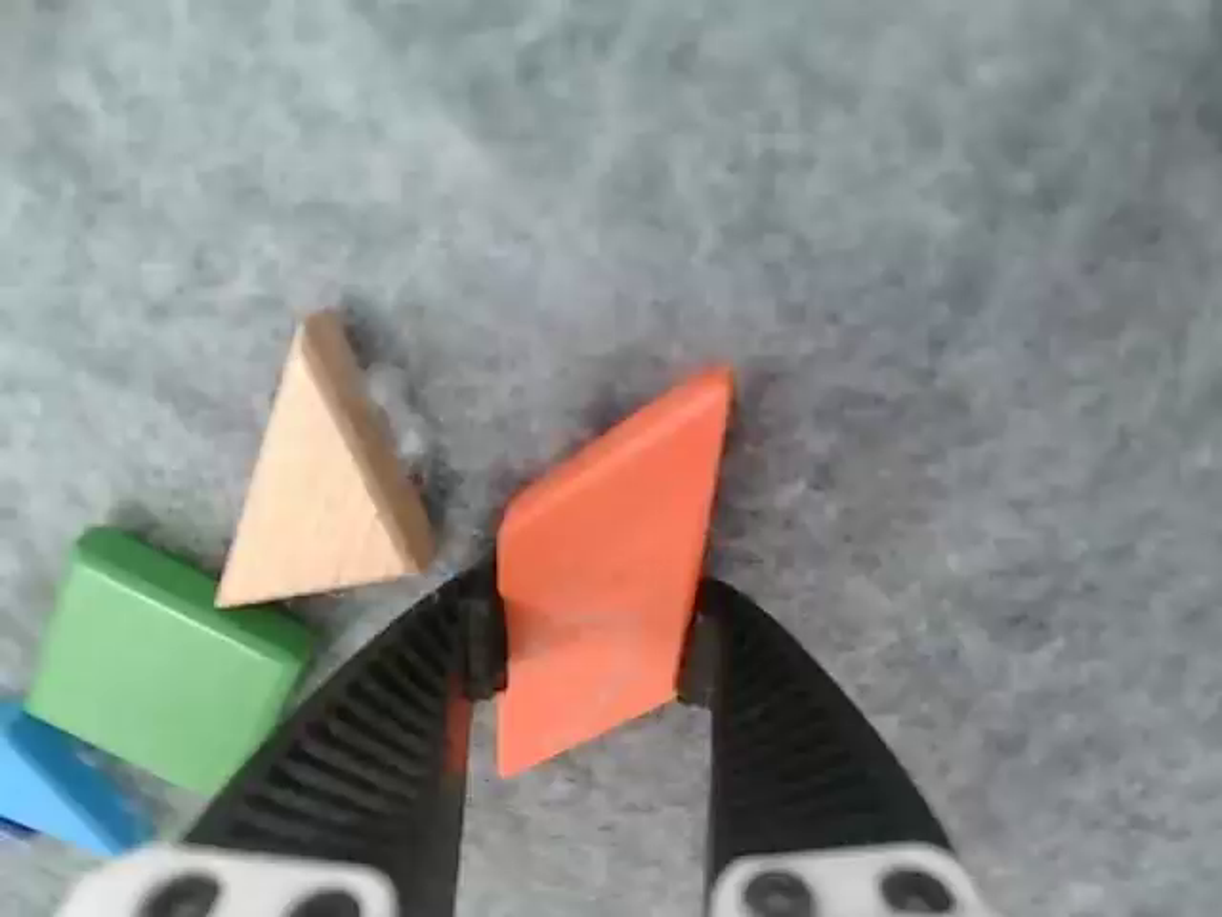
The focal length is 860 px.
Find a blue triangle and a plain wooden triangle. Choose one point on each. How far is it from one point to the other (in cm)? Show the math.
Blue triangle: at (56, 791), depth ≈ 14.6 cm
Plain wooden triangle: at (327, 480), depth ≈ 11.4 cm
Gap across the image ≈ 7.7 cm
Depth gap = 14.6 − 11.4 = 3.2 cm
Total distance = √(gap across the image² + depth gap²) = √(7.7² + 3.2²) = 8.3 cm
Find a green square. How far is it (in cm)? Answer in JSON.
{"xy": [159, 660], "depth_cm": 13.1}
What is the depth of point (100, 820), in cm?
15.0
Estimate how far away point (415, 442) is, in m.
0.116
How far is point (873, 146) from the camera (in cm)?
9.2
